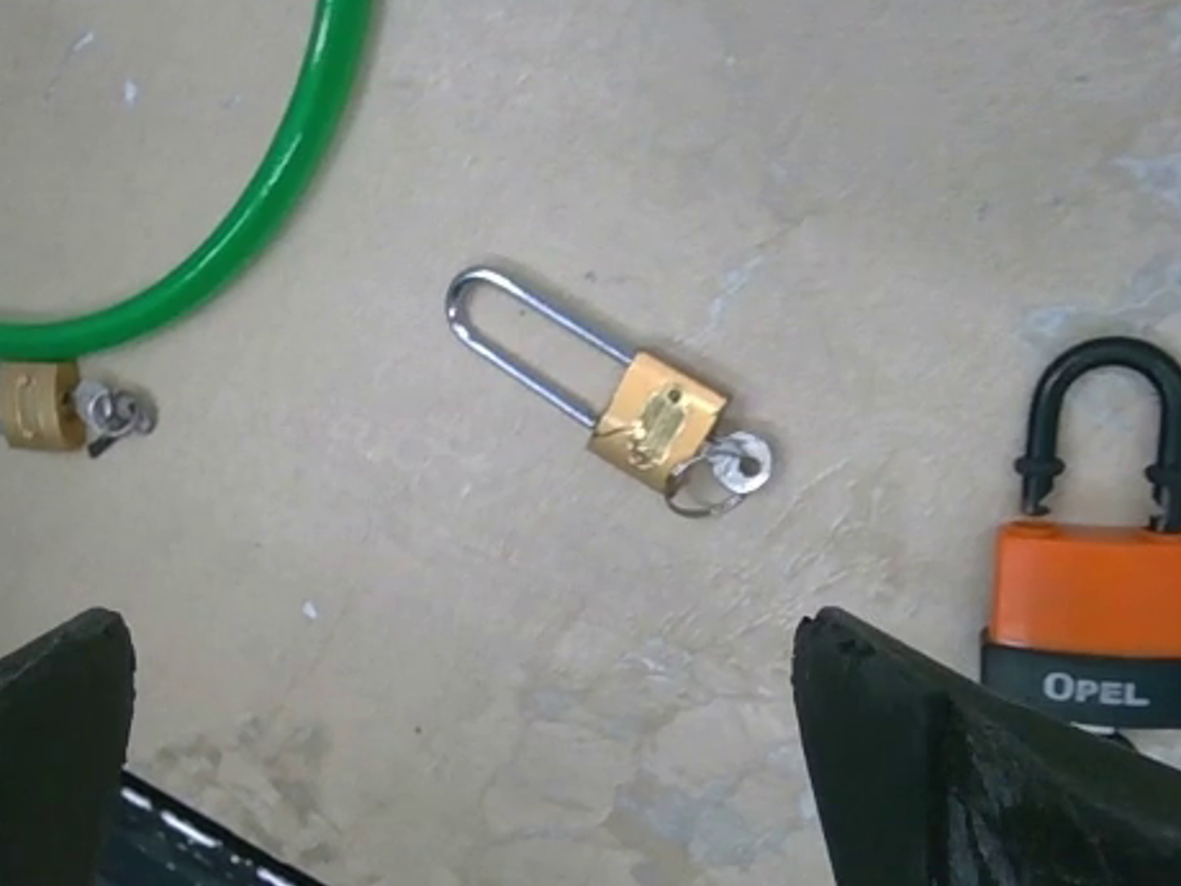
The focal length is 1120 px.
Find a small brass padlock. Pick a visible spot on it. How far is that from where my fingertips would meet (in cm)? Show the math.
Where the fingertips would meet: at (462, 628), depth ≈ 15.0 cm
Small brass padlock: at (655, 425), depth ≈ 27.8 cm
Forward = object depth − fingertip depth = 27.8 − 15.0 = 12.8 cm
Right of the fingertips ≈ 4.7 cm
Down from the fingertips ≈ -3.7 cm
Total distance = √(forward² + right² + down²) = √(12.8² + 4.7² + (-3.7)²) = 14.1 cm
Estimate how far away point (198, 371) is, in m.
0.346
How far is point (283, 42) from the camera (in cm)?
30.6
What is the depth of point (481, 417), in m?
0.311
